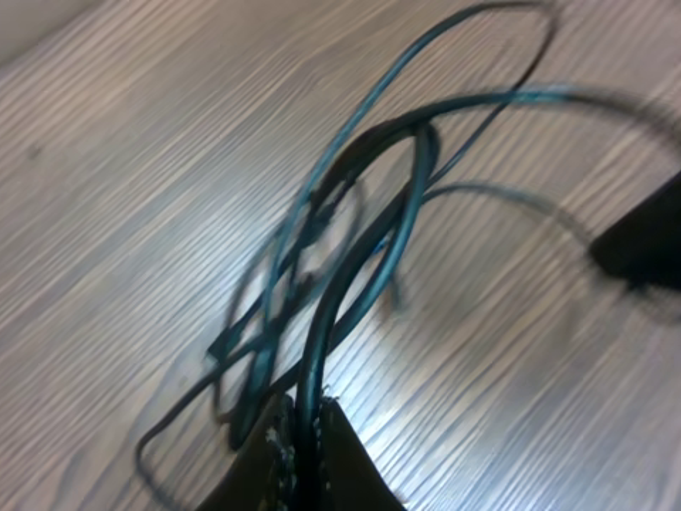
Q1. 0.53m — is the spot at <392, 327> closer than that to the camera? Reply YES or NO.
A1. YES

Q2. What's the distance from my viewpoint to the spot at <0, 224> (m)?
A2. 0.296m

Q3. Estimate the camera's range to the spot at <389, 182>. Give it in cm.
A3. 34.7cm

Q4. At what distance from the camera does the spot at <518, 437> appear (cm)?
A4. 30.7cm

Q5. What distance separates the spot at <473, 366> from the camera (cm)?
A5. 31.6cm

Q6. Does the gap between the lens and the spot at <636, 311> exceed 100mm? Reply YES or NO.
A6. YES

